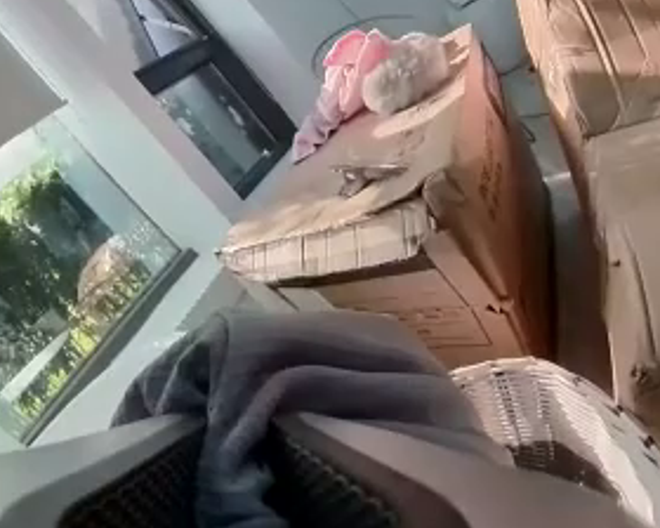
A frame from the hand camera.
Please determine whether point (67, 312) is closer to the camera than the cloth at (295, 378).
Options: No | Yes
No
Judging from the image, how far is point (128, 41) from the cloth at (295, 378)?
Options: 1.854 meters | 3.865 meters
1.854 meters
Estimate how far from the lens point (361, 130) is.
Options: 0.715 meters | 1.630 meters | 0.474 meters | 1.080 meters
0.715 meters
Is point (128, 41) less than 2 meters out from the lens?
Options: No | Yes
Yes
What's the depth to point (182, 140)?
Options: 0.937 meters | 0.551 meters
0.937 meters
